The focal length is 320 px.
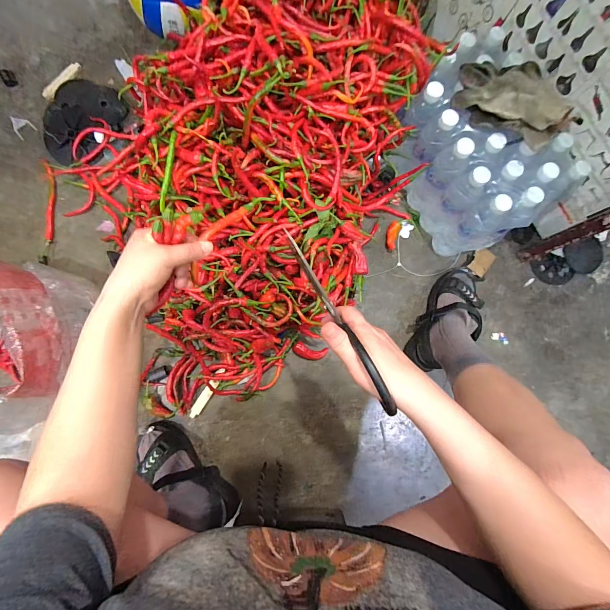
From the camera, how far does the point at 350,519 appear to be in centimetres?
68.8

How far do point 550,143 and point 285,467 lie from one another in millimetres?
828

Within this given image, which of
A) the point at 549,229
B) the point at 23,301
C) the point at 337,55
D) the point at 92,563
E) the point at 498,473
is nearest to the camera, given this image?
the point at 92,563

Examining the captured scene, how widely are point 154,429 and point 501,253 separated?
0.88 m

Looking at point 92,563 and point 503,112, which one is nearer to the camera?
point 92,563

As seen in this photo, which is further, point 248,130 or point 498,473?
point 248,130

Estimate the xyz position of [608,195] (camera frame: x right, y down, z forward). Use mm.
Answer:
(560, -203, 590)

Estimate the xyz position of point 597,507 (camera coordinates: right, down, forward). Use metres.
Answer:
(0.261, 0.181, 0.285)

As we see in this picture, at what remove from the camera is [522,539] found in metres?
0.25

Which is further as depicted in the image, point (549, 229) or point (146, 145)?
point (549, 229)

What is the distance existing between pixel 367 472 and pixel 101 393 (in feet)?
1.96

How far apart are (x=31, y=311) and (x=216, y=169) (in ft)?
1.22

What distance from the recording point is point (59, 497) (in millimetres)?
255

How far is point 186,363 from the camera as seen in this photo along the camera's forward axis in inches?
27.16

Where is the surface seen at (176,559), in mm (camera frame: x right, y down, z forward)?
(-79, 156, 196)

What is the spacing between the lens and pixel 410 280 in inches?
29.96

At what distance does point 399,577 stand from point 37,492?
0.920 feet

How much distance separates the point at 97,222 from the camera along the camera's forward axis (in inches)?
28.81

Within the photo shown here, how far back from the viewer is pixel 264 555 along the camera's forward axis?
21.7 cm

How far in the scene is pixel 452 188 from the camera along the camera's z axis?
640mm

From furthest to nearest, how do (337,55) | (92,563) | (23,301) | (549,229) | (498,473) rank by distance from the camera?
(549,229)
(337,55)
(23,301)
(498,473)
(92,563)

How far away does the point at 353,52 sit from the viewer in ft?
1.81

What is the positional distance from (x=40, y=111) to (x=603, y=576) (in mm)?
1180
